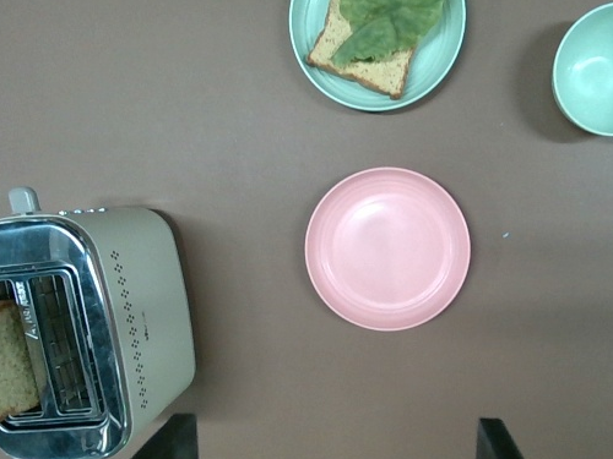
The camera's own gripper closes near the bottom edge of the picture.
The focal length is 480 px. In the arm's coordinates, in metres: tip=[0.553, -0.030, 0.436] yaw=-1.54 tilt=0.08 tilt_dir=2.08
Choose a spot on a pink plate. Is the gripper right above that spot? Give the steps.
Pink plate: at (386, 246)
Going straight down, the gripper lands at: (385, 270)
Error right in the picture ≈ 0.002 m
Error up in the picture ≈ 0.031 m
Picture right, in the arm's axes = (cos(yaw), sin(yaw)) = (cos(-1.54), sin(-1.54)) = (0.031, -1.000)
Picture up, in the arm's axes = (-sin(yaw), cos(yaw)) = (1.000, 0.031)
Move = error right * picture right + error up * picture up = 0.002 * (0.031, -1.000) + 0.031 * (1.000, 0.031) = (0.031, -0.001) m
Goal = tip + move = (0.553, -0.030) + (0.031, -0.001) = (0.584, -0.031) m
Distance to move = sqrt(0.031^2 + (-0.001)^2) = 0.031 m
Lined up (within 0.02 m)? 0.031 >= 0.02, so no
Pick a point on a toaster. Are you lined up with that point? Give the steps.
Toaster: at (92, 278)
Going straight down, the gripper lands at: (385, 270)
Error right in the picture ≈ -0.269 m
Error up in the picture ≈ 0.018 m
Picture right, in the arm's axes = (cos(yaw), sin(yaw)) = (cos(-1.54), sin(-1.54)) = (0.031, -1.000)
Picture up, in the arm's axes = (-sin(yaw), cos(yaw)) = (1.000, 0.031)
Move = error right * picture right + error up * picture up = -0.269 * (0.031, -1.000) + 0.018 * (1.000, 0.031) = (0.010, 0.270) m
Goal = tip + move = (0.553, -0.030) + (0.010, 0.270) = (0.563, 0.240) m
Distance to move = sqrt(0.010^2 + 0.270^2) = 0.270 m
Lined up (within 0.02 m)? 0.270 >= 0.02, so no
